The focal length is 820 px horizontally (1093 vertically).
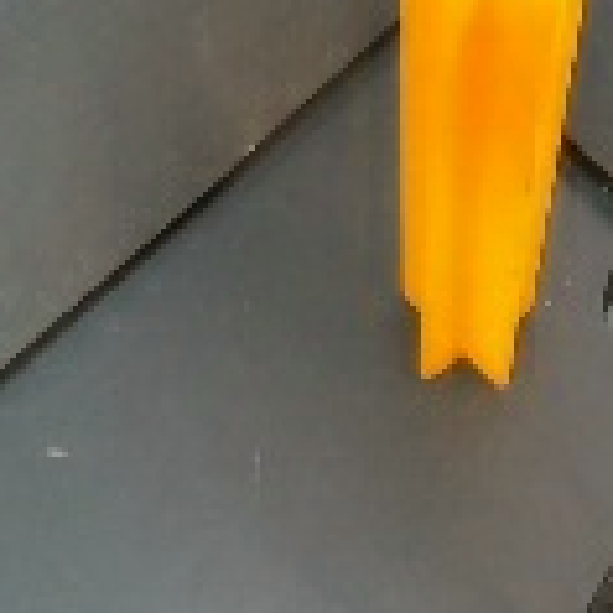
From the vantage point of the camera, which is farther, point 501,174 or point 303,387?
point 303,387

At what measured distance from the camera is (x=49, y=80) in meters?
0.332

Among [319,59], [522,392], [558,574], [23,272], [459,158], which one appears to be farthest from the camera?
[319,59]

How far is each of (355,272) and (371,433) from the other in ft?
0.187

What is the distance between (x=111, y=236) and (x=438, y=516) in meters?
0.160

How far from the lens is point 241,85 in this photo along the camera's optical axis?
1.203 ft

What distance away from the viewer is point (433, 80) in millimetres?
221

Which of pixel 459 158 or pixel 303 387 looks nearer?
pixel 459 158

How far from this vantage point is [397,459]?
12.14 inches

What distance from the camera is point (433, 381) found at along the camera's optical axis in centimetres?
32.1

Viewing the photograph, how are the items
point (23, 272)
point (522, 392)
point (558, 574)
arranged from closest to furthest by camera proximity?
point (558, 574) → point (522, 392) → point (23, 272)

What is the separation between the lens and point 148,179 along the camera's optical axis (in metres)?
0.353

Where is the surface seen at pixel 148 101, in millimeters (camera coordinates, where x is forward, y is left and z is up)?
(350, 66, 65)

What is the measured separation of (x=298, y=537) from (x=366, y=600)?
0.099 ft

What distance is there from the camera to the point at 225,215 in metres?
0.365

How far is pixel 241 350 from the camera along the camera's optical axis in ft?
1.099

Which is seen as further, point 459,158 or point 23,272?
point 23,272

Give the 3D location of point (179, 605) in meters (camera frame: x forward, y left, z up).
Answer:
(0.294, 0.044, -0.078)

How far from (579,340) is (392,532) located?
9.7 centimetres

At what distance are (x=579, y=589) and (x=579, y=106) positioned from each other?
0.521ft

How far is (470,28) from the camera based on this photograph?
209 millimetres

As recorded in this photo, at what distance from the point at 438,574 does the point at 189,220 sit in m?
0.160

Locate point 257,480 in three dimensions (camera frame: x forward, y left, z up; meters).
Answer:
(0.311, 0.018, -0.048)
